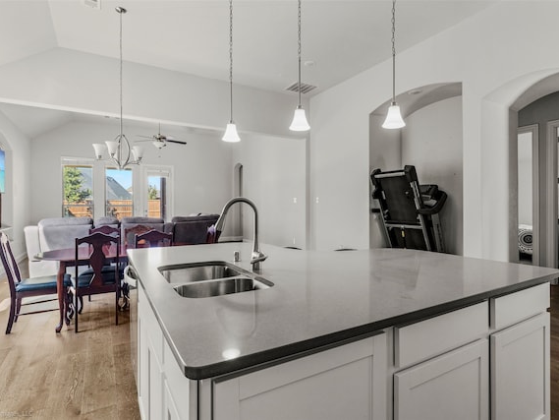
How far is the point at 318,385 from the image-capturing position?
860 millimetres

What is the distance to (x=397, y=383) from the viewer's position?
3.31 feet

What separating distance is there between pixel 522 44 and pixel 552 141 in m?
2.27

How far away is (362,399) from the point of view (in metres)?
0.95

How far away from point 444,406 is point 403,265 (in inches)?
28.2

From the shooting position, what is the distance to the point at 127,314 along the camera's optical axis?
352cm

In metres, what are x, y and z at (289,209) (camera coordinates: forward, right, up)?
(7.23, 0.22, 0.02)

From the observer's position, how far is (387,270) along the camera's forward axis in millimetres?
1602

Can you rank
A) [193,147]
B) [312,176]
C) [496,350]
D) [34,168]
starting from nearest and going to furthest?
[496,350], [312,176], [34,168], [193,147]

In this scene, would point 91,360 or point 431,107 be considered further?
point 431,107

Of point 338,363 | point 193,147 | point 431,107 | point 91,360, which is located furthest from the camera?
point 193,147

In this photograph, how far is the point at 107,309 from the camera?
12.1 ft

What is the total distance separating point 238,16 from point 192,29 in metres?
0.64

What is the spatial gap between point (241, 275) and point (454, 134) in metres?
4.21

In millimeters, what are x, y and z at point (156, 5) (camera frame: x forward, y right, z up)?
(3325, -1258, 2093)

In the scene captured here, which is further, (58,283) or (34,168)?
(34,168)

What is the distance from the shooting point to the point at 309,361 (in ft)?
2.75

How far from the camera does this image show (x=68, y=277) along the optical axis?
3.23m

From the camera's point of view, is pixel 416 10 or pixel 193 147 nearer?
pixel 416 10

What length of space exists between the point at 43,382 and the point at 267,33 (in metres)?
3.96

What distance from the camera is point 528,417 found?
4.75 feet

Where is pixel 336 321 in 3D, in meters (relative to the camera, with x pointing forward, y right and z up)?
(0.92, 0.16, -0.32)

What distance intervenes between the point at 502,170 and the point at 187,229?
4321 mm
